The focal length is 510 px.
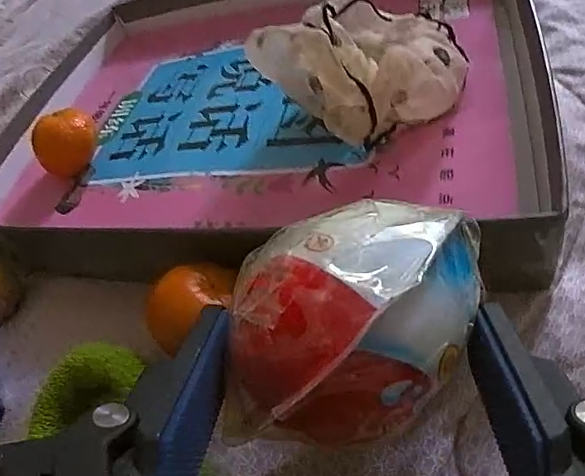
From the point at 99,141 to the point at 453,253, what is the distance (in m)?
0.248

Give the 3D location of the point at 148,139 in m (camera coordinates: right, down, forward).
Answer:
(-0.081, -0.053, 0.274)

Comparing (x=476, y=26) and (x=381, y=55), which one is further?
(x=476, y=26)

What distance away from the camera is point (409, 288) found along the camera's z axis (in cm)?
9.7

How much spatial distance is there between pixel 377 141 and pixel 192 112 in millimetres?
116

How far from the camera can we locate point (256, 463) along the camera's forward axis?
0.150 m

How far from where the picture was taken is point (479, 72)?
222mm

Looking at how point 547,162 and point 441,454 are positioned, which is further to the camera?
point 547,162

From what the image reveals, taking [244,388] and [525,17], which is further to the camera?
[525,17]

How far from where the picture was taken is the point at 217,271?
6.84 inches

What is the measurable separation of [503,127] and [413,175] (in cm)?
4.4

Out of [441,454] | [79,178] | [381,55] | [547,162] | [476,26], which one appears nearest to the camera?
[441,454]

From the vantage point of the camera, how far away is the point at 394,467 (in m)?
0.136

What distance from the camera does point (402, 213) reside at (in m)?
0.112

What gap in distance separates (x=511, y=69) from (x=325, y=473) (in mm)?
190

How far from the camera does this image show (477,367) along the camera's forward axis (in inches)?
4.14

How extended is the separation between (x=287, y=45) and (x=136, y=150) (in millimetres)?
122

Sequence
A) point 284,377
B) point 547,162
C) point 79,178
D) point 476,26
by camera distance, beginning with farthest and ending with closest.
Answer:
point 79,178, point 476,26, point 547,162, point 284,377

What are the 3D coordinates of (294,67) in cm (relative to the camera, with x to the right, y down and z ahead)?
(0.0, -6.5, 18.8)

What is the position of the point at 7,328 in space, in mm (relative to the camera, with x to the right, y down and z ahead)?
(-142, 47, 222)

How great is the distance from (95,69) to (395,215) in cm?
32.6

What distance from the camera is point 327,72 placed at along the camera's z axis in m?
0.181

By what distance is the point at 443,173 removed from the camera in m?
0.191
